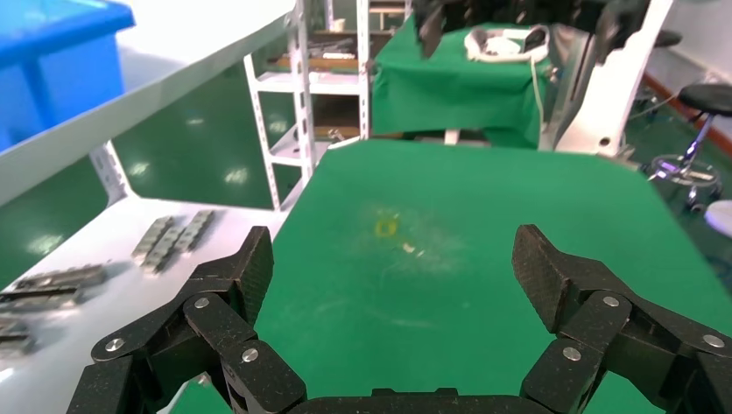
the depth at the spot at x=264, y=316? 0.442 m
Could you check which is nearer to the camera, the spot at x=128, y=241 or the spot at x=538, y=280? the spot at x=538, y=280
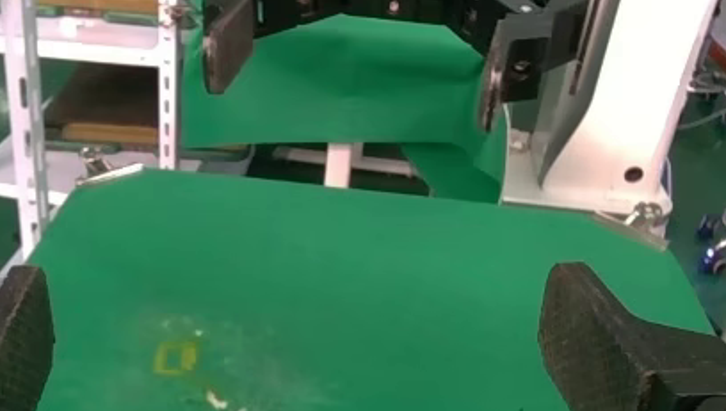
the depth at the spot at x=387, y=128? 1.453 m
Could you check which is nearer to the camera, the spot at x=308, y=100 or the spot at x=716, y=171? the spot at x=308, y=100
